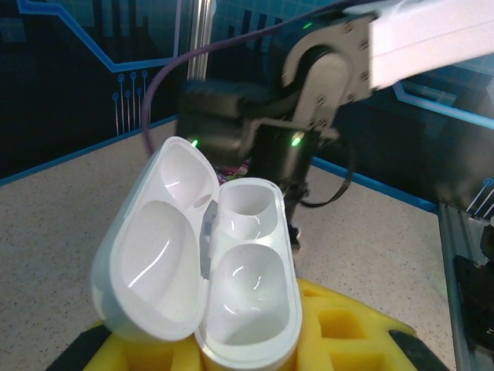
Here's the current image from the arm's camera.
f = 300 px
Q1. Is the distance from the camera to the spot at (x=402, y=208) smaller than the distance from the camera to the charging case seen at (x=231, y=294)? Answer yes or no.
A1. no

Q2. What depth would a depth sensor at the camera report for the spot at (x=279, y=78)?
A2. roughly 22.4 cm

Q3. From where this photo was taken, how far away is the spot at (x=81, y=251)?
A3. roughly 41.0 cm

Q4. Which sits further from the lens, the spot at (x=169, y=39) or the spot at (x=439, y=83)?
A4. the spot at (x=169, y=39)

